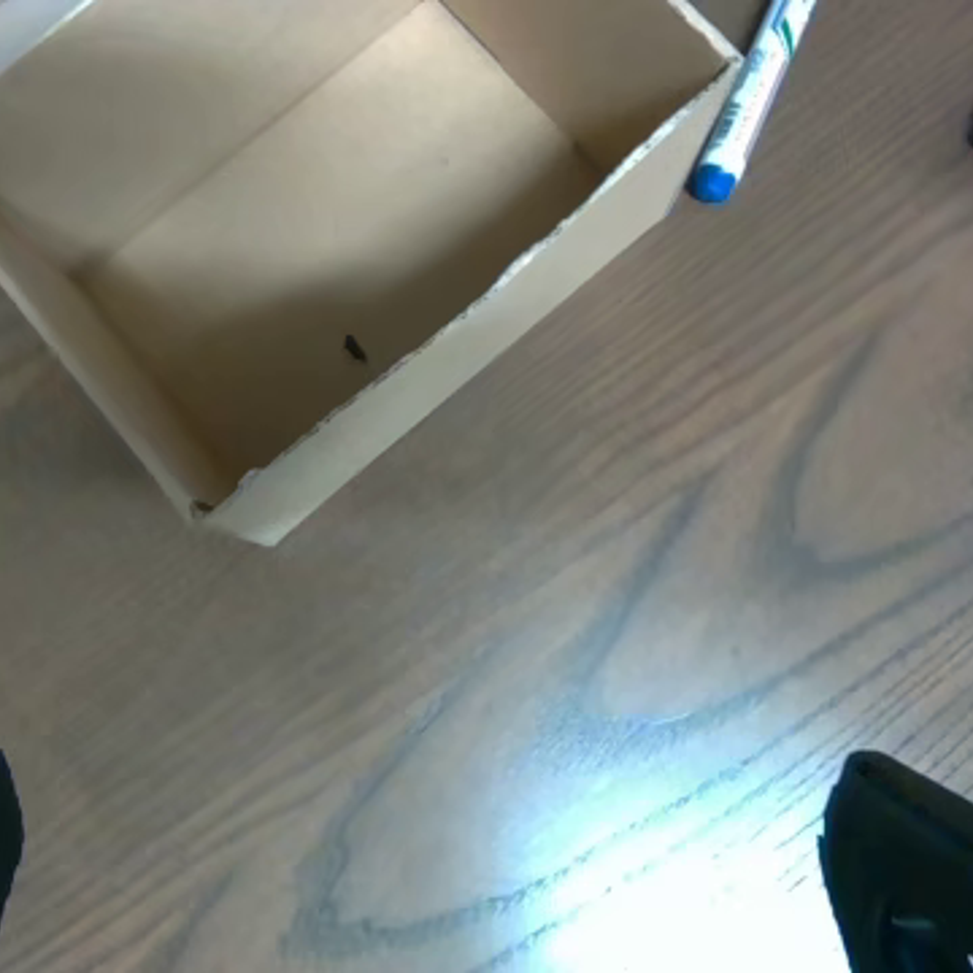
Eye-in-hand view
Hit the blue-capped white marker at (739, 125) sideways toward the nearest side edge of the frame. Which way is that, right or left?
right
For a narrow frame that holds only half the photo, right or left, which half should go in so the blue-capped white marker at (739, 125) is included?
right
